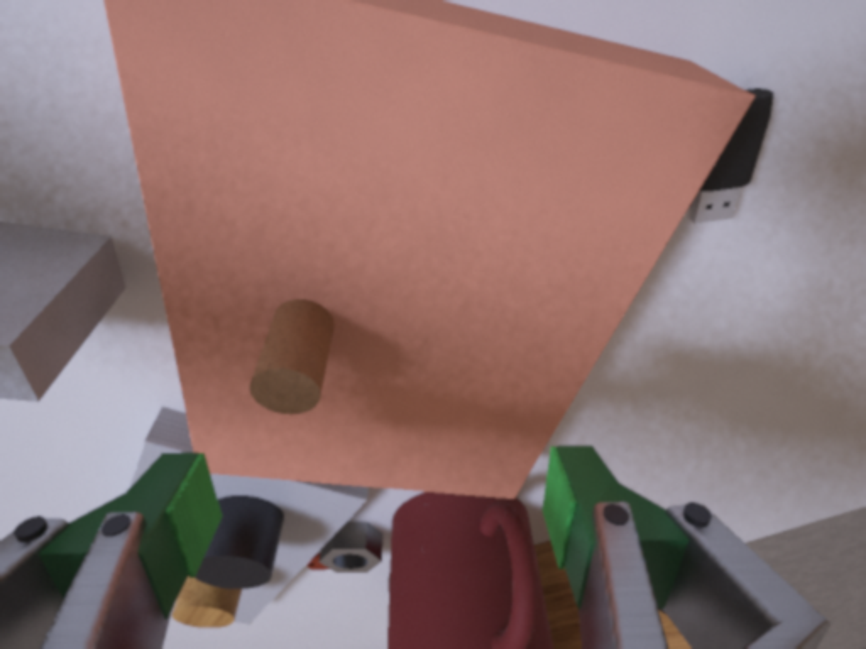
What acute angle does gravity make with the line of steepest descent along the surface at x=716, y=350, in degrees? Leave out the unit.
90
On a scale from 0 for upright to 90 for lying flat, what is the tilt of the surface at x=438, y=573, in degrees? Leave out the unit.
0
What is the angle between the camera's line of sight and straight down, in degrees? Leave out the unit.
41
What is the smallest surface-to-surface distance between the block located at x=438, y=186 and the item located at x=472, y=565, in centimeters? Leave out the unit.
1.3
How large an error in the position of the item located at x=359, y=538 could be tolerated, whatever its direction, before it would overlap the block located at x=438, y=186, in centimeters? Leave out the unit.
9.3
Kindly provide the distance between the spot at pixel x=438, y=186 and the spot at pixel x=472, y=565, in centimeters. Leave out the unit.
19.1
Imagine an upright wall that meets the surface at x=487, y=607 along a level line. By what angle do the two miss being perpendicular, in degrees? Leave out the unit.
90
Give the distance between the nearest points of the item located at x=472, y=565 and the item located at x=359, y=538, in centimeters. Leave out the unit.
0.7
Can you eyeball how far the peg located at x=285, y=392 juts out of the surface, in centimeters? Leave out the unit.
2.7
